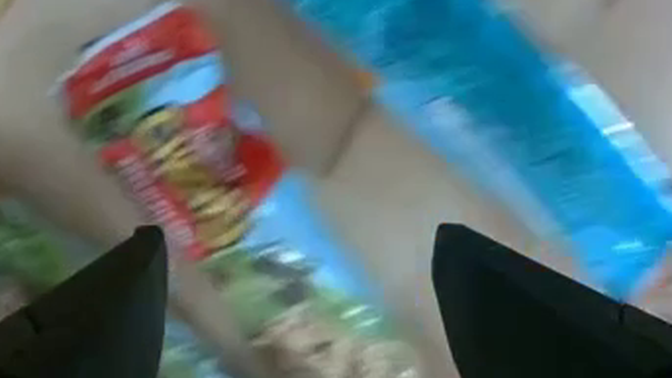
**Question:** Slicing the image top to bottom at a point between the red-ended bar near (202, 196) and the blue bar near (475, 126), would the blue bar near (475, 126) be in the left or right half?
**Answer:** right

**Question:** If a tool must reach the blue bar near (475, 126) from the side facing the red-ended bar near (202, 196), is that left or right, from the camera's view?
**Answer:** left

